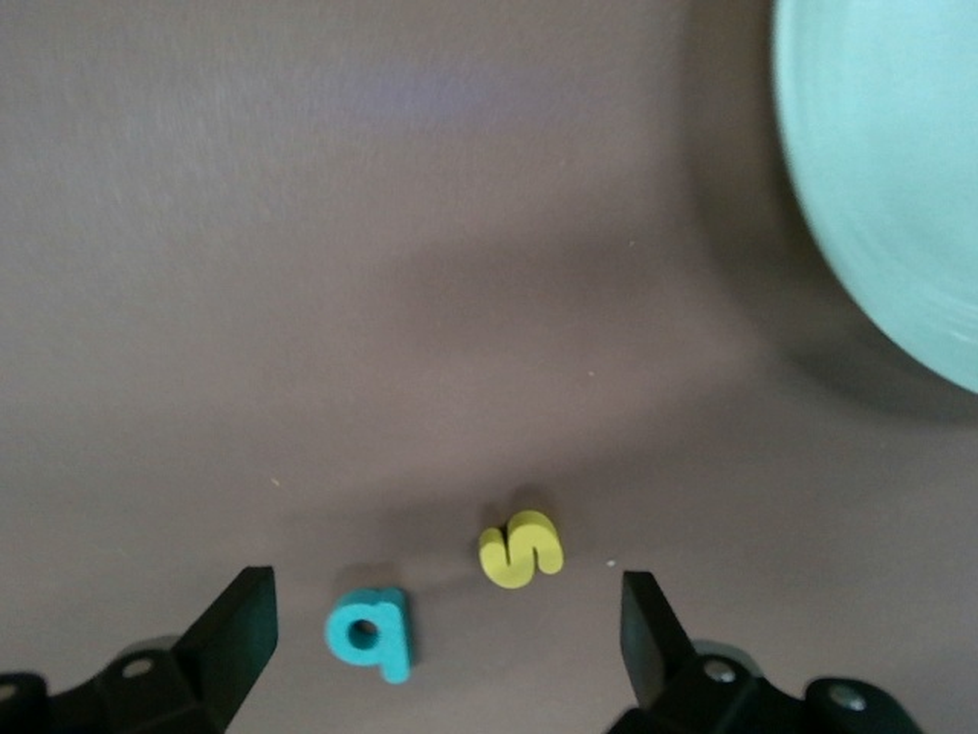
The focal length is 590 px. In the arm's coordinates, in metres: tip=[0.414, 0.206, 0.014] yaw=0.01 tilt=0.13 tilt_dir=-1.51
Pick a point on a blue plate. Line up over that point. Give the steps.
Blue plate: at (874, 75)
Spot straight below the gripper: (457, 538)
Gap right in the image ~ 0.107 m
Gap up in the image ~ 0.133 m
Image right, in the arm's axes = (cos(yaw), sin(yaw)) = (cos(0.01), sin(0.01)) = (1.000, 0.010)
Image up, in the arm's axes = (-sin(yaw), cos(yaw)) = (-0.010, 1.000)
Move = gap right * image right + gap up * image up = 0.107 * (1.000, 0.010) + 0.133 * (-0.010, 1.000) = (0.106, 0.134) m
New position = tip + move = (0.414, 0.206) + (0.106, 0.134) = (0.520, 0.340) m
Distance to move = sqrt(0.106**2 + 0.134**2) = 0.171 m
Lined up before the move (within 0.02 m)? 0.171 >= 0.02, so no
